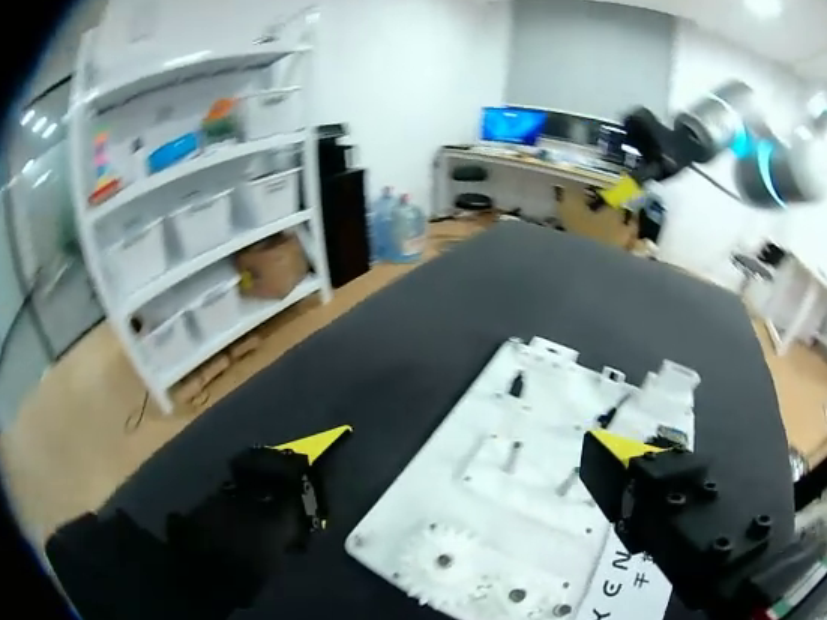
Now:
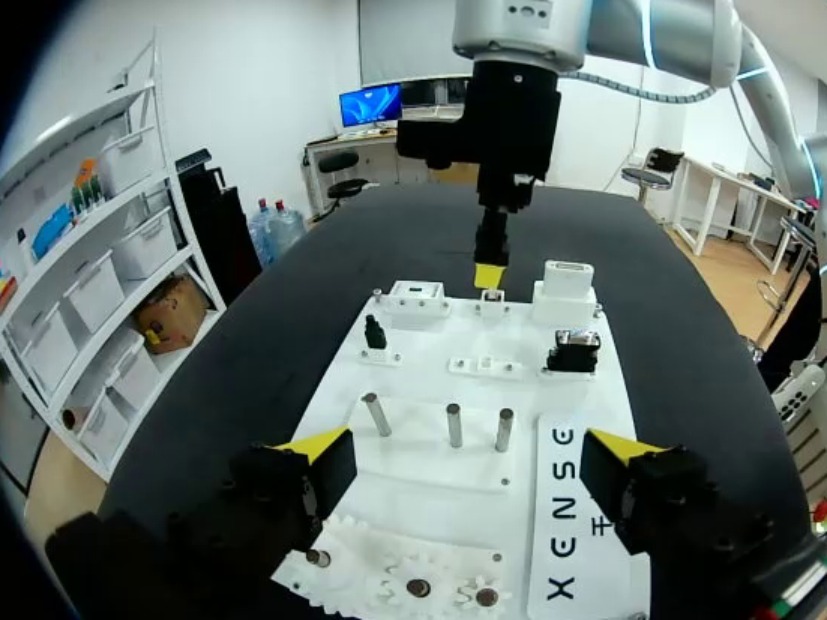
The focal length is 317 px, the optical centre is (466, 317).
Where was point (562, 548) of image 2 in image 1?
[610, 589]
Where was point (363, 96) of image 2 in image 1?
[505, 115]
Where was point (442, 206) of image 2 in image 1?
[574, 263]
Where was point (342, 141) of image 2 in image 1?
[476, 154]
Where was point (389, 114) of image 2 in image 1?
[527, 139]
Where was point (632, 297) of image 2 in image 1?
[717, 404]
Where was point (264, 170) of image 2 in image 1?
[394, 159]
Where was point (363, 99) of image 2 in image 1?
[504, 118]
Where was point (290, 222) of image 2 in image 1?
[410, 217]
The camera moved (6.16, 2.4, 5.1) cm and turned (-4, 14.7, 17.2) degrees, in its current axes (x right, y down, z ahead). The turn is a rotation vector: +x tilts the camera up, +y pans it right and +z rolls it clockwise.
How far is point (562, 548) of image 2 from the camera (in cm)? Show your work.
Match in image 1: (610, 589)
Lens distortion: too large to triangulate
Depth by eye ≈ 14.0 cm
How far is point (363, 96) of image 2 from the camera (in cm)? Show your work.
Match in image 1: (505, 115)
Lens distortion: too large to triangulate
Depth by eye ≈ 230.9 cm
